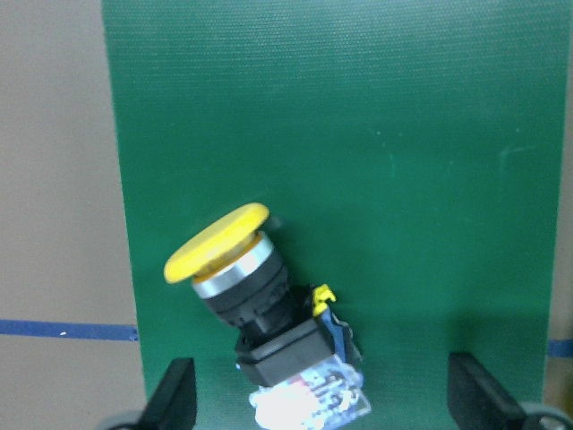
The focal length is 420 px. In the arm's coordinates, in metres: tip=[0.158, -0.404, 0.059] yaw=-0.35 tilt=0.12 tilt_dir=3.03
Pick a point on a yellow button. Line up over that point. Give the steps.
Yellow button: at (231, 232)
Spot straight below the gripper: (318, 365)
Gap right in the image ≈ -0.025 m
Gap up in the image ≈ 0.057 m
Image right, in the arm's axes = (cos(yaw), sin(yaw)) = (cos(-0.35), sin(-0.35)) = (0.939, -0.343)
Image up, in the arm's axes = (-sin(yaw), cos(yaw)) = (0.343, 0.939)
Move = gap right × image right + gap up × image up = -0.025 × (0.939, -0.343) + 0.057 × (0.343, 0.939) = (-0.004, 0.062) m
New position = tip + move = (0.158, -0.404) + (-0.004, 0.062) = (0.154, -0.342) m
Length of the move = √((-0.004)² + 0.062²) = 0.062 m
Lined up before the move (within 0.02 m)? 0.062 ≥ 0.02, so no
